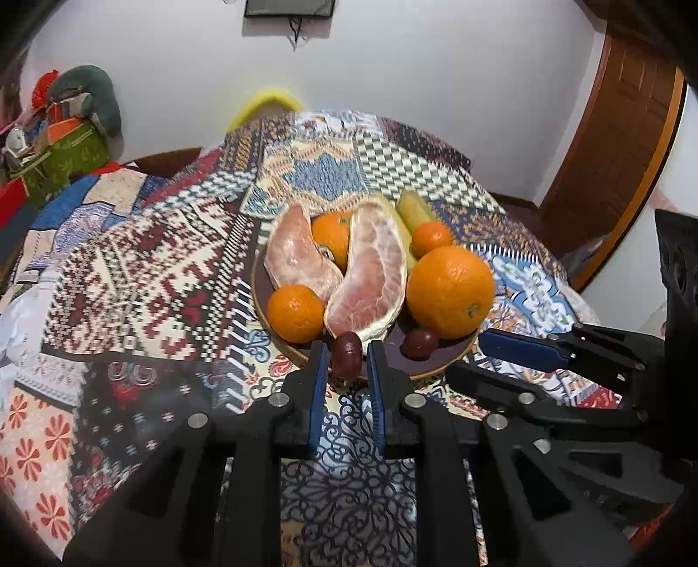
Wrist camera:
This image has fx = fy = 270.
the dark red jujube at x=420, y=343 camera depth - 16.7cm
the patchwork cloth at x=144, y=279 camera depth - 17.7cm
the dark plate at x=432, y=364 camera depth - 16.6cm
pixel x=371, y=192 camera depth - 36.6cm
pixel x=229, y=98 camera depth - 99.0cm
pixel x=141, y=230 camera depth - 21.5cm
